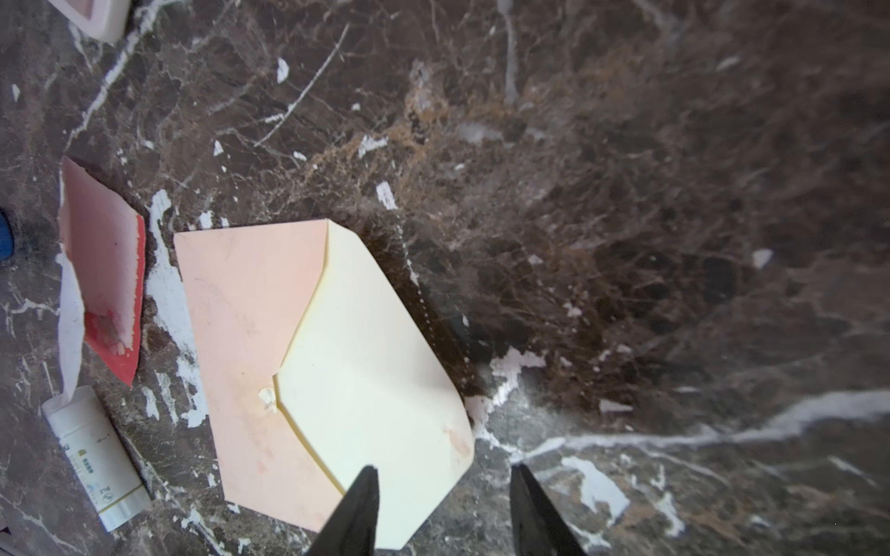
The forward distance from the fingertips along the gripper's axis to the white glue stick at (79, 421) is 9.9 cm.
The remaining forward travel before the fingers are even with the peach envelope at (332, 394) is 5.0 cm.
The left/right gap between the gripper fingers and the peach envelope at (332, 394) measures 5.2 cm to the left.
